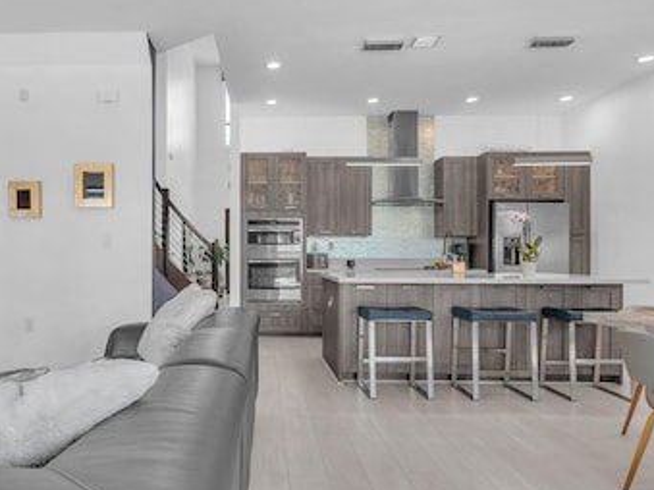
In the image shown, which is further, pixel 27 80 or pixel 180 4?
pixel 27 80

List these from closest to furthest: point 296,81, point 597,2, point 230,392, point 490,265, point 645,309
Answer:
point 230,392 < point 645,309 < point 597,2 < point 296,81 < point 490,265

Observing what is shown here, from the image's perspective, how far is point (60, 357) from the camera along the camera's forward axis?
15.5 feet

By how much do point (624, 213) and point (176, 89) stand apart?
5.37 m

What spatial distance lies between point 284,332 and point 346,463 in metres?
4.40

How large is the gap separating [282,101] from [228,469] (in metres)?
6.35

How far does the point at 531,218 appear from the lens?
7622mm

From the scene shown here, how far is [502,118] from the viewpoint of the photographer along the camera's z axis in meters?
8.38

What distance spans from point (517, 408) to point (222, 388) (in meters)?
3.47

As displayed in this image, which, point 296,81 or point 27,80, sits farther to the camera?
point 296,81

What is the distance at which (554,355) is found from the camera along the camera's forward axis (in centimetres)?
524

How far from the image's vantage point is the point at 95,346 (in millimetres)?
4741

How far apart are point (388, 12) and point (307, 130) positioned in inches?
148

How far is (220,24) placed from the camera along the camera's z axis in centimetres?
435

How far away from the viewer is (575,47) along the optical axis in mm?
5432

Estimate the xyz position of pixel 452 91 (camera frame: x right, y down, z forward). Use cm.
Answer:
(144, -184, 686)

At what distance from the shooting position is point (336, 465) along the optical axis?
119 inches

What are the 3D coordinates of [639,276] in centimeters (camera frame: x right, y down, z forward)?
(337, 34, 672)

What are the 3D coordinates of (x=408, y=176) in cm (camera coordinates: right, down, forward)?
(105, -94, 778)

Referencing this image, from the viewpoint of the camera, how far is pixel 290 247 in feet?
24.5

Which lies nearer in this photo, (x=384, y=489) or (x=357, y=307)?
(x=384, y=489)

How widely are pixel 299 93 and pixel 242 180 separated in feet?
4.94

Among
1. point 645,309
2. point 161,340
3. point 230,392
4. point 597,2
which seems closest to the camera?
point 230,392
